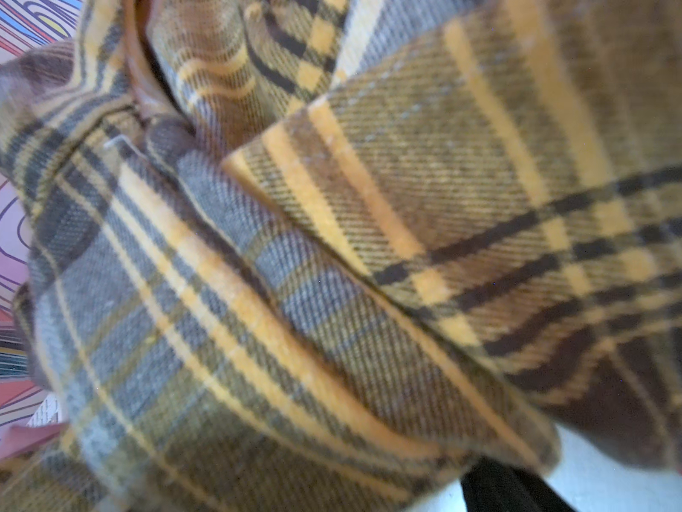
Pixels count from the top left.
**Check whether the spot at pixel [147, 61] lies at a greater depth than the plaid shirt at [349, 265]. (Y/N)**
Y.

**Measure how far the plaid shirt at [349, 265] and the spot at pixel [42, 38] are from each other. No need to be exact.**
70 cm.

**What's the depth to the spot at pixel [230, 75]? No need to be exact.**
8 cm.

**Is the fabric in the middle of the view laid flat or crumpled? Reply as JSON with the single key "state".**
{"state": "crumpled"}

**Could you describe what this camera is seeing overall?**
A bunched-up piece of checked cloth in yellow, brown, grey and black fills most of the close-up view. Along the left edge there is a colourful surface with pink and purple areas and curved line patterns. A pale surface shows at the bottom right, next to something dark.

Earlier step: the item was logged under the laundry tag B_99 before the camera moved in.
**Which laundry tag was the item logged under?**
Laundry tag B_99

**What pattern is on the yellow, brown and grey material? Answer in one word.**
Plaid

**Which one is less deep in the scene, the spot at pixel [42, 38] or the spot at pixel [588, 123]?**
The spot at pixel [588, 123].

